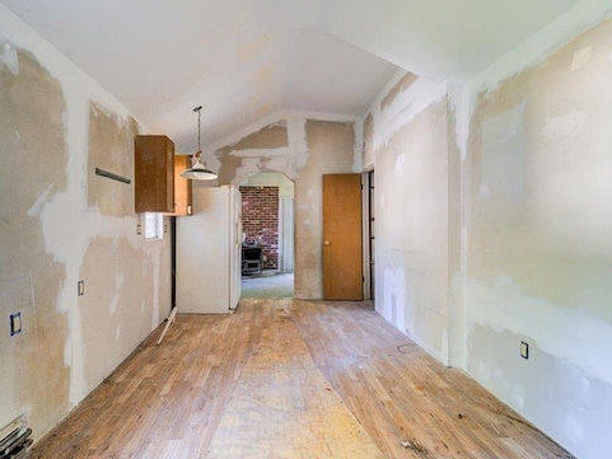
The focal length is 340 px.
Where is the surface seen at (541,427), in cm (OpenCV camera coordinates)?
(144, 122, 217)

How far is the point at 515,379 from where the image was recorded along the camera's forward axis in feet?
7.82

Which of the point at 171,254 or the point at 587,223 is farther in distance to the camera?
the point at 171,254

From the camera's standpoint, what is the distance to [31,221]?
1872 mm

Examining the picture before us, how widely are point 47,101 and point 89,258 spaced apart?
1.13 meters

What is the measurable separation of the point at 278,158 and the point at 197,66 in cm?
286

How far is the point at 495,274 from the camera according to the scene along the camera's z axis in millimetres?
2567

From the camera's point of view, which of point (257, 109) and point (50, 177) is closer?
point (50, 177)

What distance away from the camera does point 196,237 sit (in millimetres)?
4860

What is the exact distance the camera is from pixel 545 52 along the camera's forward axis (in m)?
2.09

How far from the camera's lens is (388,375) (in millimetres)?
2953

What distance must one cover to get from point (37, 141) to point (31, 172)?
7.7 inches

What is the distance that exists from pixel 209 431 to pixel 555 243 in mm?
2367

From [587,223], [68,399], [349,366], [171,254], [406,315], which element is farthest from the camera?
[171,254]

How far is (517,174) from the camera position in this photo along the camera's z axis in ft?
7.64

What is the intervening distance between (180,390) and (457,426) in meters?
1.97

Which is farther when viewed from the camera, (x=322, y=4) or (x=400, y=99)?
(x=400, y=99)

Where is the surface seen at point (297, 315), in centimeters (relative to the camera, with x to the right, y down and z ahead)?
(-14, 122, 482)

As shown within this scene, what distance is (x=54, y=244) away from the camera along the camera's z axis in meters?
2.08

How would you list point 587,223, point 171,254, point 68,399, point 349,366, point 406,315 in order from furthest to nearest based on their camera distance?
point 171,254 > point 406,315 > point 349,366 > point 68,399 > point 587,223

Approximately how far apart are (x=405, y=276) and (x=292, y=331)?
4.93 ft

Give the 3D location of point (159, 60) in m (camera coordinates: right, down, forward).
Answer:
(-1.17, -1.35, 2.61)

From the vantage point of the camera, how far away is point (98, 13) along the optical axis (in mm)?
1887
